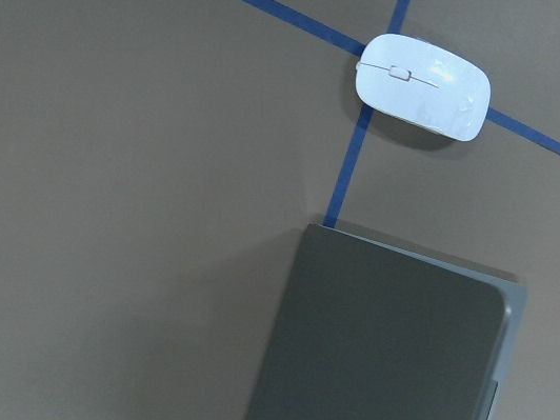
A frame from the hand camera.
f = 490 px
Which lies at the greater depth: the point at (277, 187) or the point at (548, 145)?
Answer: The point at (548, 145)
Please verify whether the lens is less than 60 cm from the point at (235, 357).
Answer: Yes
What's the additional depth of the point at (250, 320) compared with the point at (417, 321)?
Answer: 13.9 cm
What's the distance to the point at (202, 161) from the camera position?
Answer: 32.2 cm
distance from the point at (235, 357) to the point at (202, 161)?
Answer: 13.8 cm
Can you measure the point at (417, 321) to the point at (548, 145)?
Answer: 28.9 cm
Say the depth of the point at (248, 375).
Answer: 34.8 cm
